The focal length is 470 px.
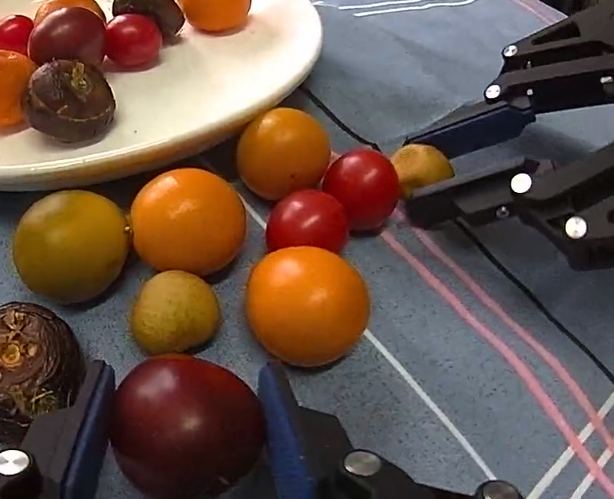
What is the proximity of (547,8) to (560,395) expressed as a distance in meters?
0.433

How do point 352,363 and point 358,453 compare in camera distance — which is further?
point 352,363

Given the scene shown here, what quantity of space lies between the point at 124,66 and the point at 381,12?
21.6cm

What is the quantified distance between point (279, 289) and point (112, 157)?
74 mm

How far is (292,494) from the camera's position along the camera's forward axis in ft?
0.263

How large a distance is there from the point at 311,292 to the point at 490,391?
0.245 feet

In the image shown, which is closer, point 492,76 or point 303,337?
point 303,337

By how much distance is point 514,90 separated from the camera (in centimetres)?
17.8

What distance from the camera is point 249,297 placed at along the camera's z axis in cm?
13.4

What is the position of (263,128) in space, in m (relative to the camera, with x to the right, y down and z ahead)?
(-0.015, -0.045, 0.171)

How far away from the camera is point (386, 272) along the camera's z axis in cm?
17.6

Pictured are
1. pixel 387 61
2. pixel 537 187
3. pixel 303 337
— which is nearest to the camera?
pixel 303 337

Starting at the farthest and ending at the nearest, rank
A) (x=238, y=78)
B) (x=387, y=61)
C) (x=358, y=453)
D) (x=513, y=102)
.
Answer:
1. (x=387, y=61)
2. (x=238, y=78)
3. (x=513, y=102)
4. (x=358, y=453)

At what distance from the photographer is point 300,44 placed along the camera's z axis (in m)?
0.229

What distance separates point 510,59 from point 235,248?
0.149m

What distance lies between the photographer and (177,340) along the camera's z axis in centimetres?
13.0

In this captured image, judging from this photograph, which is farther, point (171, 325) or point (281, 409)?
point (171, 325)

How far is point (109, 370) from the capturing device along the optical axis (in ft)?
0.339

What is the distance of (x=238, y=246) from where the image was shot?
0.512ft

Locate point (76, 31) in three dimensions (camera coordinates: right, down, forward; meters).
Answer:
(-0.106, -0.108, 0.190)

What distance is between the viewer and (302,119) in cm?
17.8

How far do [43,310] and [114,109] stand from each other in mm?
108

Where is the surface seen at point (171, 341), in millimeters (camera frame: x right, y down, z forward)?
(-39, 27, 130)
